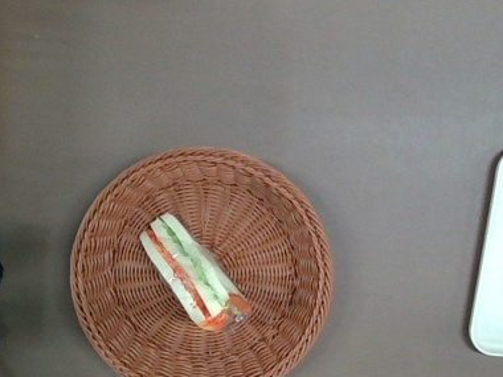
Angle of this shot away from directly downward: 3°
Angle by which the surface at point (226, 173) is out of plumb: 31°
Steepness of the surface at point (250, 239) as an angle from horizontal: 2°
